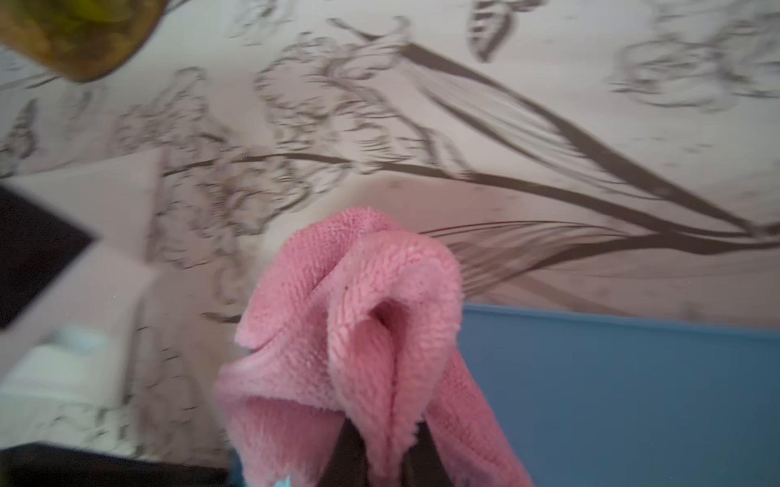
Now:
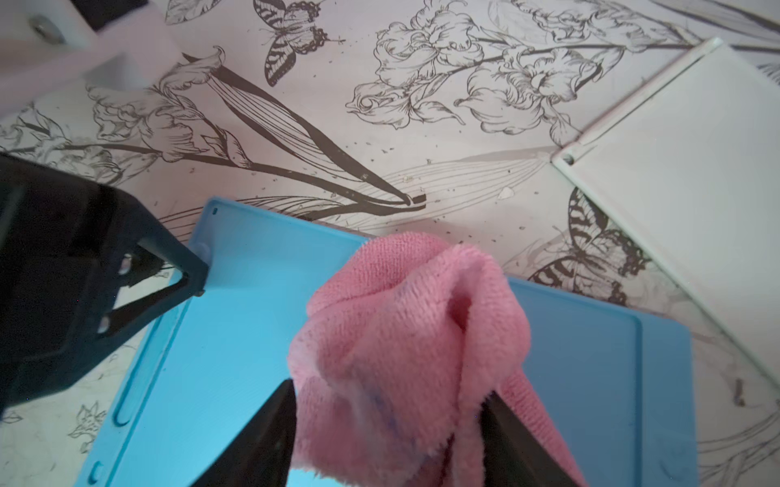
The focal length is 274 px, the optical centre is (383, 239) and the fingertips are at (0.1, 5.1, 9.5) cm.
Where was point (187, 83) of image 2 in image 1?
[368, 70]
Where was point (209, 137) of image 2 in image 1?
[410, 139]
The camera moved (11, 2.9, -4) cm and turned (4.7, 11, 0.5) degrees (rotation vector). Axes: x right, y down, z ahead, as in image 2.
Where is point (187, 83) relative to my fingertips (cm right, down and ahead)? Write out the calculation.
In image 1: (368, 70)
Lens distortion: small
Without the rotation = (368, 70) rotated by (-4.7, -11, -0.5) degrees = (315, 96)
Shift in x = 315 - 187 = 128 px
Pixels from centre = 315 - 383 = -68 px
Depth = (focal length × move right - pixels from centre × move ahead) / shift = (274 × 11 - (-68) × (-4)) / 128 = (3014 - 272) / 128 = 2742 / 128 = 21.4 cm
Right of the camera ≈ -15.4 cm
Down from the camera ≈ -11.4 cm
Offset = (right, down, depth) - fingertips = (-15.4, -11.4, 21.4) - (0.1, 5.1, 9.5) = (-15.5, -16.5, 11.9) cm
Would closing now pinch that exact spot? no
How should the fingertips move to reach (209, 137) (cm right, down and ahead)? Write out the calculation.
In image 1: (410, 139)
Lens distortion: small
Without the rotation = (410, 139) rotated by (-4.7, -11, -0.5) degrees = (356, 164)
Shift in x = 356 - 209 = 147 px
Pixels from centre = 356 - 383 = -27 px
Depth = (focal length × move right - pixels from centre × move ahead) / shift = (274 × 11 - (-27) × (-4)) / 147 = (3014 - 108) / 147 = 2906 / 147 = 19.8 cm
Right of the camera ≈ -12.6 cm
Down from the camera ≈ -6.9 cm
Offset = (right, down, depth) - fingertips = (-12.6, -6.9, 19.8) - (0.1, 5.1, 9.5) = (-12.7, -12.0, 10.3) cm
Would closing now pinch that exact spot? no
